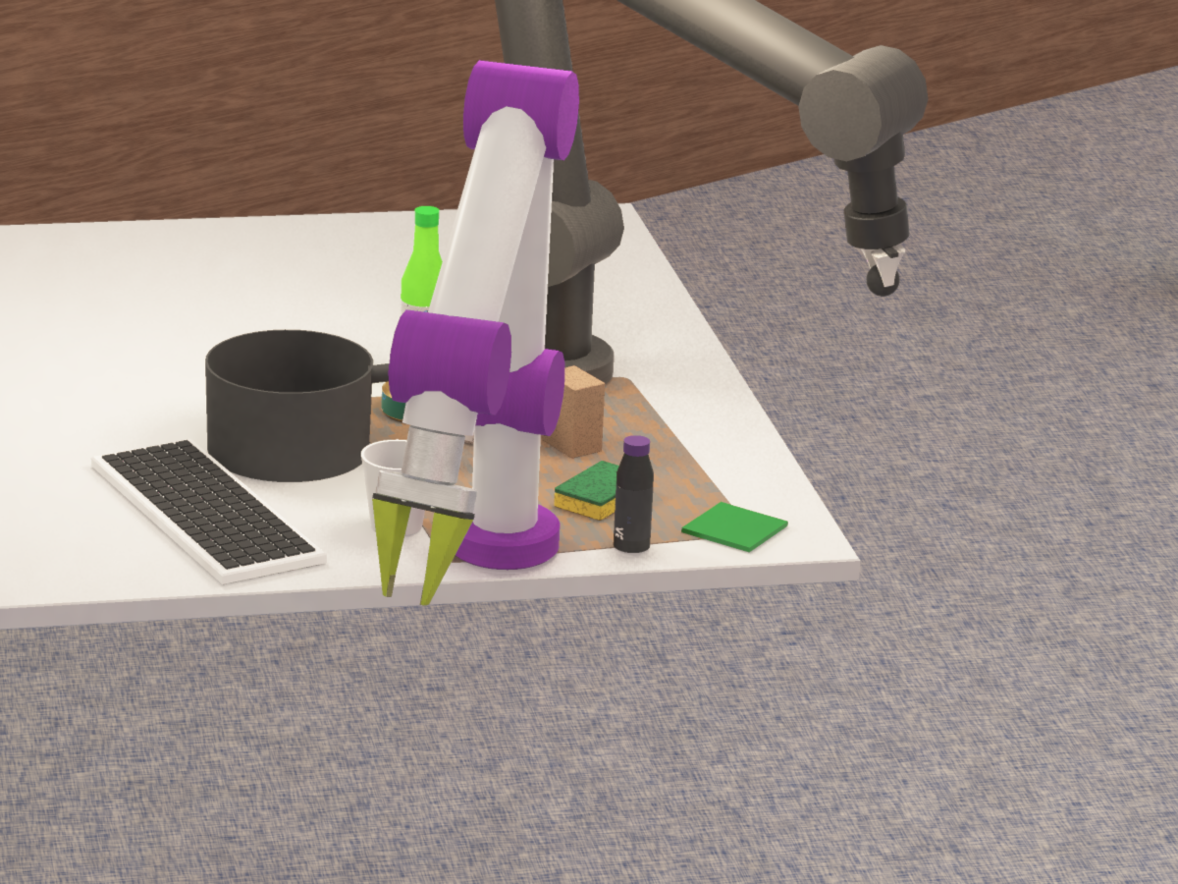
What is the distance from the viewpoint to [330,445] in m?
4.555

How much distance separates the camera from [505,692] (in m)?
6.035

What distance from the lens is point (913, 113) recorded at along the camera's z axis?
449.7cm

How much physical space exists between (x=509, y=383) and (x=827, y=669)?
1975 mm

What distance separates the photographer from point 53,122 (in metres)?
7.077

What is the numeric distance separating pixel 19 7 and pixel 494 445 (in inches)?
113.49

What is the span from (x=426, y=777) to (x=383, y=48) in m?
2.170

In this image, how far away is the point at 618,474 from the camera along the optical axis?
4387 mm

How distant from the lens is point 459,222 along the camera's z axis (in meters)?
4.080

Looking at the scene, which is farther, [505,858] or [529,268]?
[505,858]

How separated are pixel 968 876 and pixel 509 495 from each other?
1487mm

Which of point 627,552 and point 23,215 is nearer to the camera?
point 627,552

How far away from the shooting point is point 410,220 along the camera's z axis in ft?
17.668

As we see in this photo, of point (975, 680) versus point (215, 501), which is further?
point (975, 680)

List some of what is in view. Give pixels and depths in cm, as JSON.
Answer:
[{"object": "box", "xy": [579, 415], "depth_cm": 463.4}, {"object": "keyboard", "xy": [208, 511], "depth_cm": 443.3}]

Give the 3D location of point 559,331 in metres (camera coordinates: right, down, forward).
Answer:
(-0.037, -0.138, 4.825)

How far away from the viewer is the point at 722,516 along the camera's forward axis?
4502 millimetres

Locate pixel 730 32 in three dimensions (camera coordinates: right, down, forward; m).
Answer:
(0.166, -0.478, 4.526)
